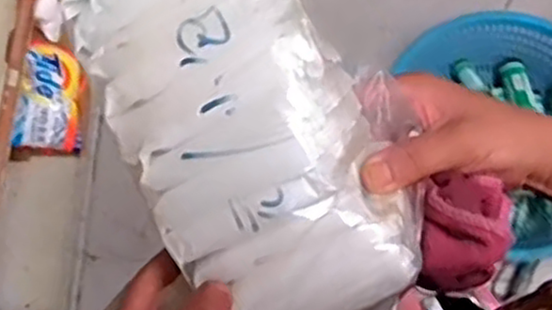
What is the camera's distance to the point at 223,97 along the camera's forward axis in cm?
35.4

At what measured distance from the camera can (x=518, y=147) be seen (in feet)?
1.312

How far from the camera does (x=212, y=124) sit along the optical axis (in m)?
0.356

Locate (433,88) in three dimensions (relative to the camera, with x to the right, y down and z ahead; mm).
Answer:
(90, -38, 400)

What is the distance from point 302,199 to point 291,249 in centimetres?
2.5

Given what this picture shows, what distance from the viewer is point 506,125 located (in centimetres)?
40.1

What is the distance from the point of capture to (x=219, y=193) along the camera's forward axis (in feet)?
1.178

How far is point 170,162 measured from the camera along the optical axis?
1.190 feet

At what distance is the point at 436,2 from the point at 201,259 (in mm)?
1195

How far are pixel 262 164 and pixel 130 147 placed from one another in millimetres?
73

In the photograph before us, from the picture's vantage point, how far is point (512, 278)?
1309 mm

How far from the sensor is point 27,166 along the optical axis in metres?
1.255

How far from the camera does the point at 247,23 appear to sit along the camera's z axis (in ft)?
1.157

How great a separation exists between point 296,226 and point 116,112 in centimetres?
11.1

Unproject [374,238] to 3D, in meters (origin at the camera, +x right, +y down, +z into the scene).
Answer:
(0.049, 0.041, 0.359)

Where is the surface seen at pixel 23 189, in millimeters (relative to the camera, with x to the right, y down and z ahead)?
(-437, 57, 1253)
